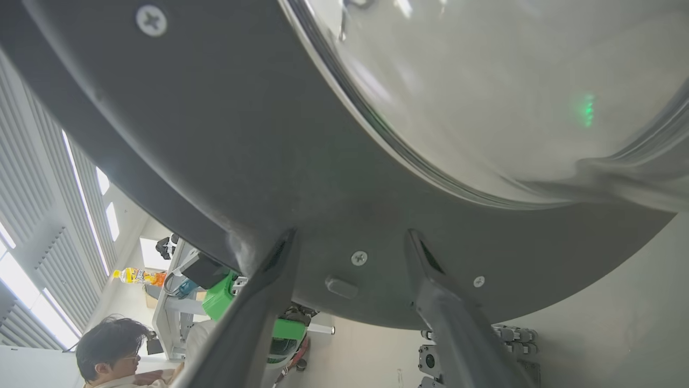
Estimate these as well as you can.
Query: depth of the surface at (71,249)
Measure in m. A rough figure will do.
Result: ~1.40 m
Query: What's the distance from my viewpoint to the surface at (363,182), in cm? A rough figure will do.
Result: ~11 cm
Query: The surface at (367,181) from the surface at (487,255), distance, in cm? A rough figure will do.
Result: ~9 cm
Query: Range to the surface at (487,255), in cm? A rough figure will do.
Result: ~14 cm
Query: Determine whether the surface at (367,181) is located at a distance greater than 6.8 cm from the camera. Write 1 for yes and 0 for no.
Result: 1
